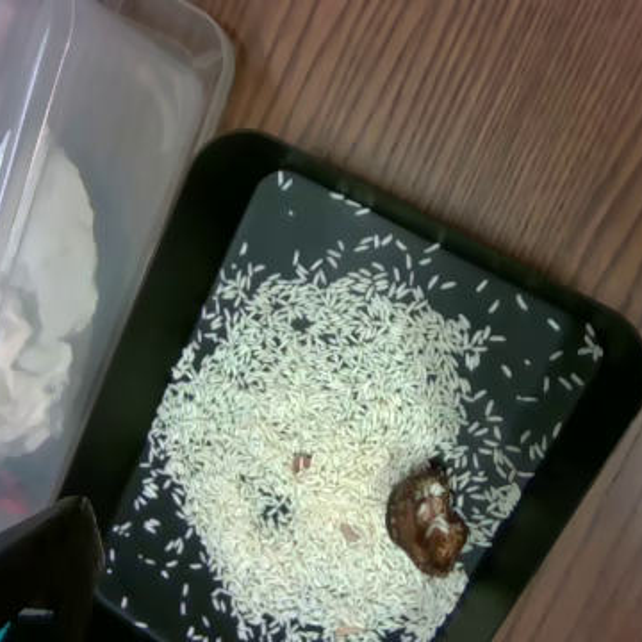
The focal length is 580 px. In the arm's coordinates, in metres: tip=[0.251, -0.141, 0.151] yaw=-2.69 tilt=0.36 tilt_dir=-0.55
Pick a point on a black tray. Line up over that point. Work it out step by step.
Black tray: pixel (245, 157)
Going straight down, the gripper lands at: (448, 353)
Error right in the image ≈ -0.084 m
Error up in the image ≈ 0.082 m
Image right, in the arm's axes = (cos(yaw), sin(yaw)) = (cos(-2.69), sin(-2.69)) = (-0.900, -0.436)
Image up, in the arm's axes = (-sin(yaw), cos(yaw)) = (0.436, -0.900)
Move = error right × image right + error up × image up = -0.084 × (-0.900, -0.436) + 0.082 × (0.436, -0.900) = (0.111, -0.037) m
Target = tip + move = (0.251, -0.141) + (0.111, -0.037) = (0.362, -0.178) m
Distance to move = √(0.111² + (-0.037)²) = 0.117 m
Lined up before moving (within 0.02 m)? 0.117 ≥ 0.02, so no
